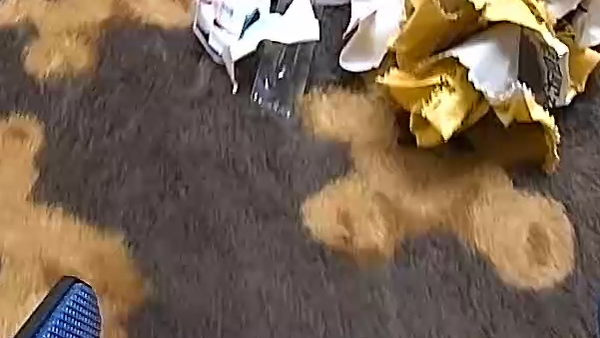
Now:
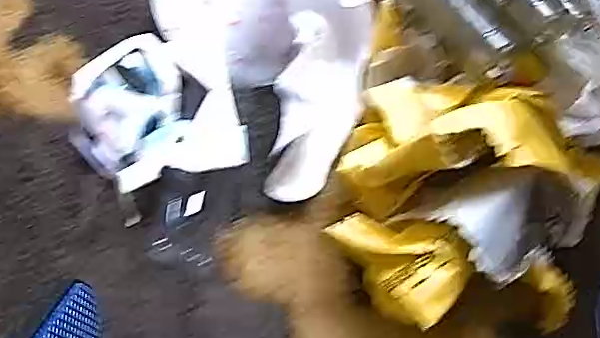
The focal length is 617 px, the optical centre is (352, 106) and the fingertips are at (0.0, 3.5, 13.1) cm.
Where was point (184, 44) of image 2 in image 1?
out of view
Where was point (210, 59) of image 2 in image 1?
out of view
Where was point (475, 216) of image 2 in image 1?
[473, 55]
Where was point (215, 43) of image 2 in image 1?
out of view
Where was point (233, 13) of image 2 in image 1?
out of view
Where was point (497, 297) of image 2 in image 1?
[505, 137]
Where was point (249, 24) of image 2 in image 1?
out of view
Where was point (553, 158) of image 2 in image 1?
[532, 23]
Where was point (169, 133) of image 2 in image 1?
[265, 23]
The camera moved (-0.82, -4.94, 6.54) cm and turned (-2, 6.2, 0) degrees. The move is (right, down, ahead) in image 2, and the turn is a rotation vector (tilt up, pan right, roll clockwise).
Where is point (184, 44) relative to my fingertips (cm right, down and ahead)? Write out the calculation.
In image 1: out of view, so can't triangulate
Depth by eye ≈ 19.0 cm
Right of the camera ≈ -5.4 cm
Down from the camera ≈ -2.0 cm
From the fingertips = (right, down, depth) - fingertips = (-5.4, -2.0, 19.0) - (0.0, 3.5, 13.1) = (-5.4, -5.5, 5.9) cm
Between the fingers? no
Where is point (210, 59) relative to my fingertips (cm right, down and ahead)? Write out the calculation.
In image 1: out of view, so can't triangulate
Depth by eye ≈ 18.8 cm
Right of the camera = (x - centre x) × depth / focal length = (210 - 352) × 18.8 / 617 = -4.3 cm
Down from the camera = (y - centre y) × depth / focal length = (59 - 106) × 18.8 / 617 = -1.4 cm
From the fingertips = (right, down, depth) - fingertips = (-4.3, -1.4, 18.8) - (0.0, 3.5, 13.1) = (-4.3, -4.9, 5.7) cm
Between the fingers? no
